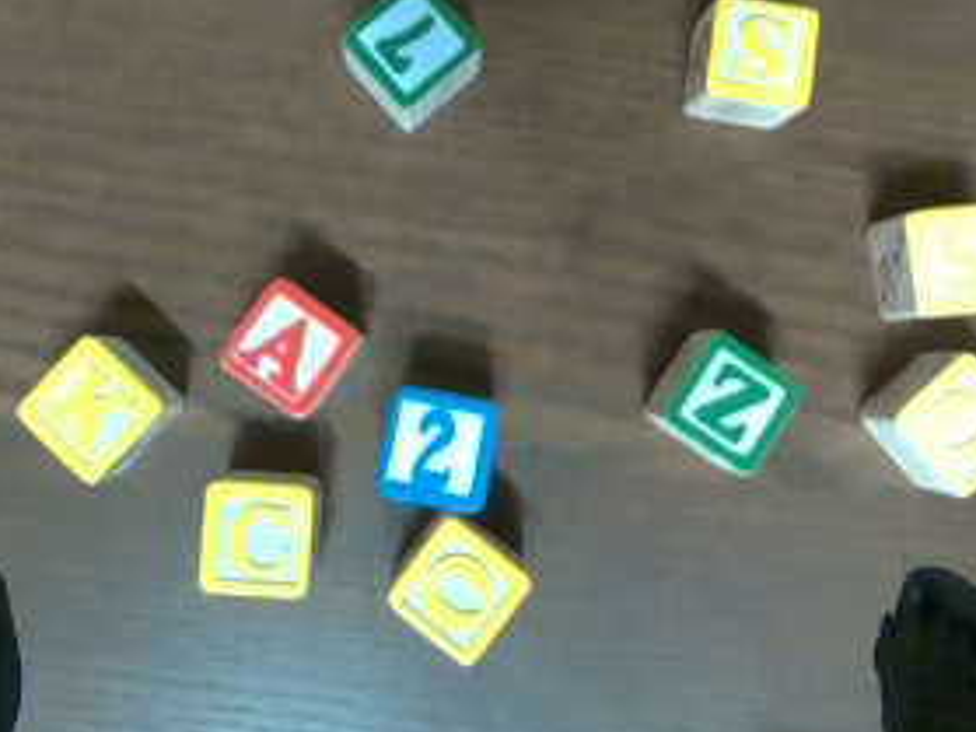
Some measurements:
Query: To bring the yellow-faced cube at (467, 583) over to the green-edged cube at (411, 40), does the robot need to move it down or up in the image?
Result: Up
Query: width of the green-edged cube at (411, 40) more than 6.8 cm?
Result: No
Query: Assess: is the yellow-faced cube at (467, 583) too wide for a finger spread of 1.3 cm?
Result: Yes
